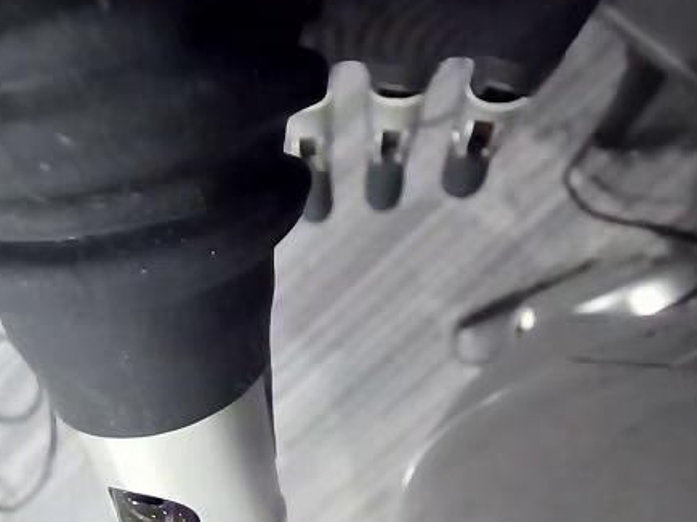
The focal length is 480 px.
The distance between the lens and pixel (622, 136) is 55.7 cm.
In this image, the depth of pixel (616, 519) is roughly 14.2 cm.
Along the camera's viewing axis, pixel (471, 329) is 56.0 cm out.
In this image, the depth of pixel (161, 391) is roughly 6.7 cm.
